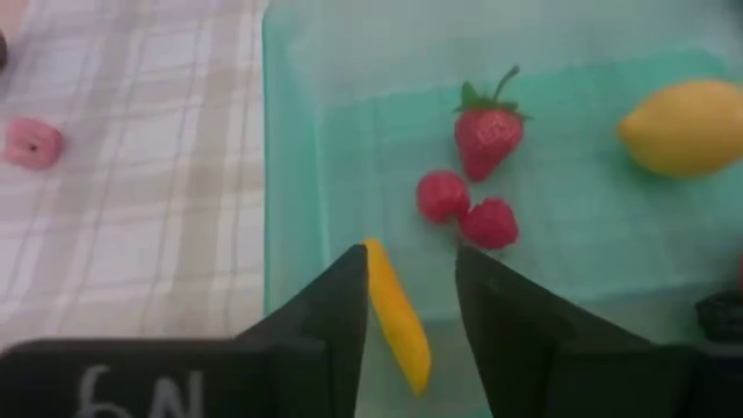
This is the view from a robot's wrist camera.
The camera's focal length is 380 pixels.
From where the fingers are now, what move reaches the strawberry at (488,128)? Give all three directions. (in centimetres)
4.5 cm right; 2.8 cm up; 8.2 cm forward.
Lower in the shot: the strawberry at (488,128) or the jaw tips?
The jaw tips.
